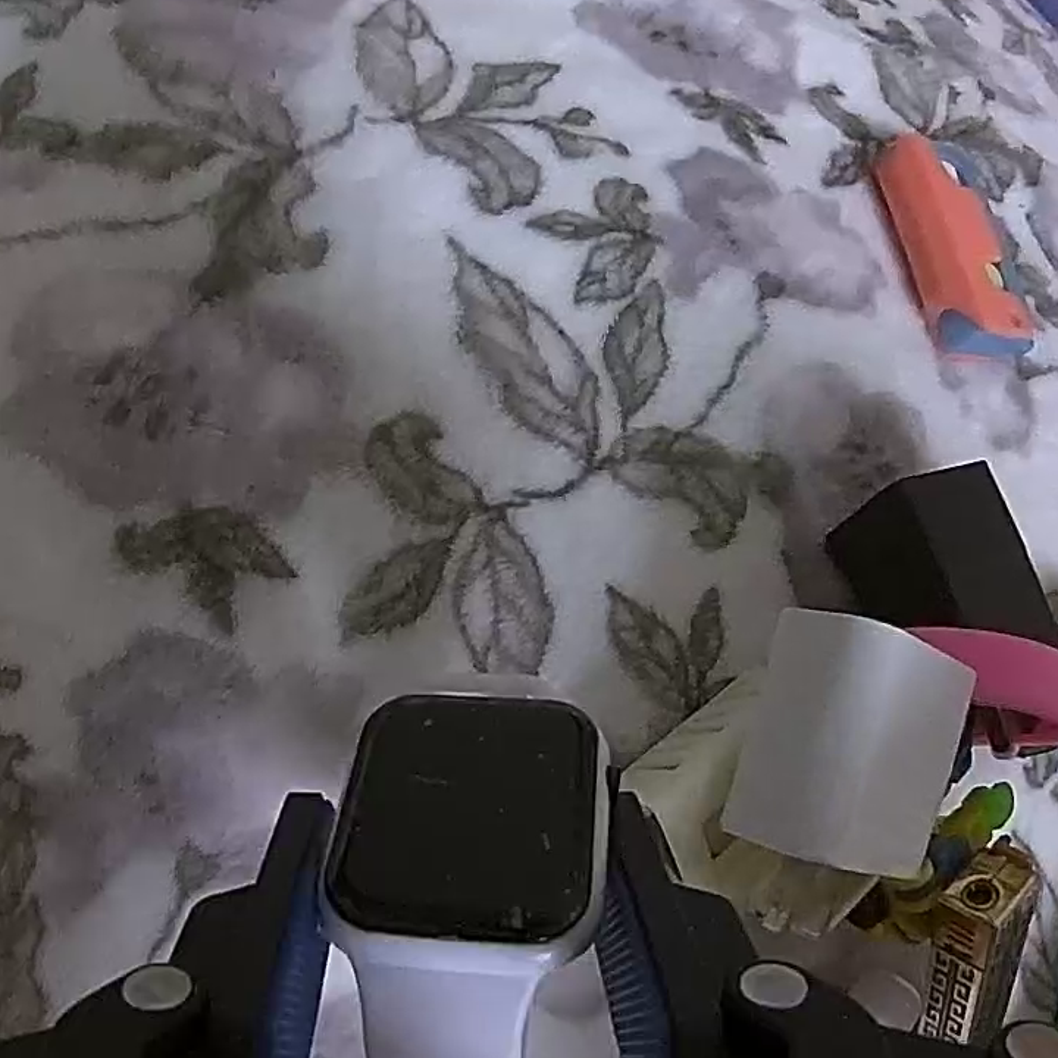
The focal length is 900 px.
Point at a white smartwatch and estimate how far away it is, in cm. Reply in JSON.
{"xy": [468, 848], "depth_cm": 10.0}
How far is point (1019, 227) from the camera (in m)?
0.259
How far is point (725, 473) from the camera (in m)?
0.207
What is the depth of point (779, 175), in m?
0.233
